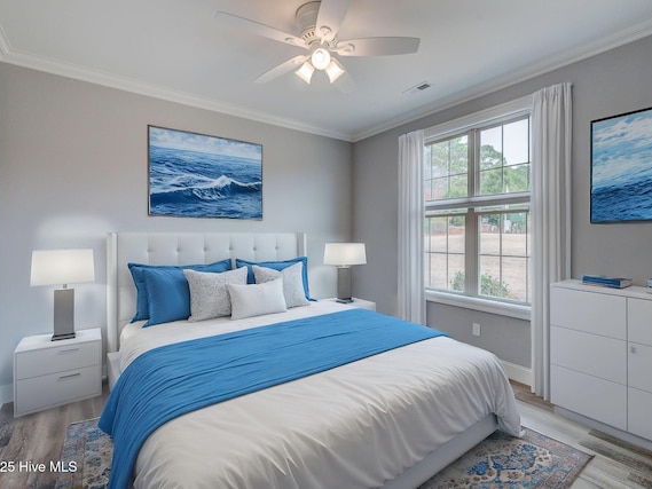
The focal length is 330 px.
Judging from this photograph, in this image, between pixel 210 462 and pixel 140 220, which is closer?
pixel 210 462

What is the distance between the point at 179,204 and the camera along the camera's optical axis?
11.1 ft

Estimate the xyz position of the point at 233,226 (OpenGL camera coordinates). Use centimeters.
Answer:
(-102, 20, -373)

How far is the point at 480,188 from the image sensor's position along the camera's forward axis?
10.7 feet

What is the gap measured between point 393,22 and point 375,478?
257cm

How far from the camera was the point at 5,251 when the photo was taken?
2674 millimetres

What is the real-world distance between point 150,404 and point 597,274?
298 cm

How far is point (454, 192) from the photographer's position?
3498 mm

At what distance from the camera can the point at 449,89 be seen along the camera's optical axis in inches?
125

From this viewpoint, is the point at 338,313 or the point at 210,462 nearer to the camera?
the point at 210,462

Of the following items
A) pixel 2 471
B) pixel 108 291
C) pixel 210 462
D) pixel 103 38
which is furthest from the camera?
pixel 108 291

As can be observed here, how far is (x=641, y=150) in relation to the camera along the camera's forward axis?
2.17m

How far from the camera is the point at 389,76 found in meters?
2.90

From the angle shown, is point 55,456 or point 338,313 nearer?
point 55,456

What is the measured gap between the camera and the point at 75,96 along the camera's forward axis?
2911 mm

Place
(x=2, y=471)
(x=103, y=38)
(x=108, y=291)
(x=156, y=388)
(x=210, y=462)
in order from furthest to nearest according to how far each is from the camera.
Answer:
(x=108, y=291) > (x=103, y=38) > (x=2, y=471) > (x=156, y=388) > (x=210, y=462)

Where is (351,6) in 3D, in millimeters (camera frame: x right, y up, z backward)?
(157, 1454, -2015)

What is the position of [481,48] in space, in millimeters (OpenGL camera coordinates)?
(1178, 1477, -2449)

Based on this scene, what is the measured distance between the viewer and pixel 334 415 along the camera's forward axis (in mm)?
1336

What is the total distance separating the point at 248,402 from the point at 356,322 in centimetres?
128

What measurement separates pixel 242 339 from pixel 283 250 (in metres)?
1.83

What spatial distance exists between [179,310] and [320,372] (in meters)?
1.56

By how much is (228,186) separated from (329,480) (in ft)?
10.1
